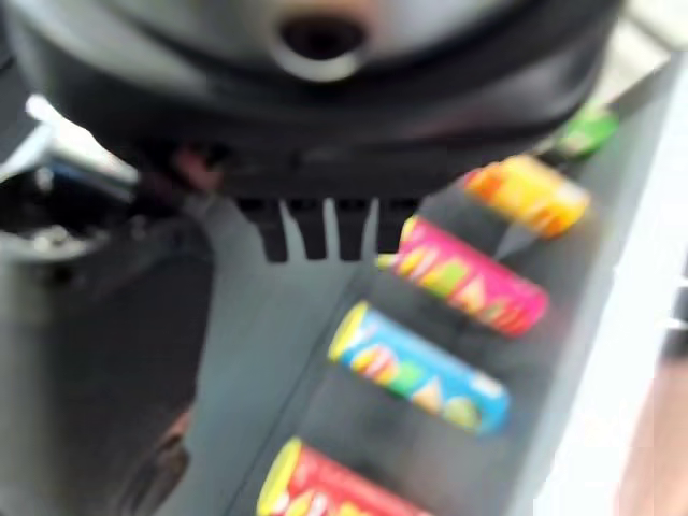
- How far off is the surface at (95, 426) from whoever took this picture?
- Approximately 6.3 cm.
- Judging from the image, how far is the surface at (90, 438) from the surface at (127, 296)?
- 2.9 cm
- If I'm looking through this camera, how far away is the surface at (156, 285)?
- The surface at (156, 285) sits about 6.6 cm away.
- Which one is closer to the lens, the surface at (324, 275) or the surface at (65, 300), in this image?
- I'd say the surface at (65, 300).
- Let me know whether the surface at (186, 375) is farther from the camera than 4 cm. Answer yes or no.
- yes
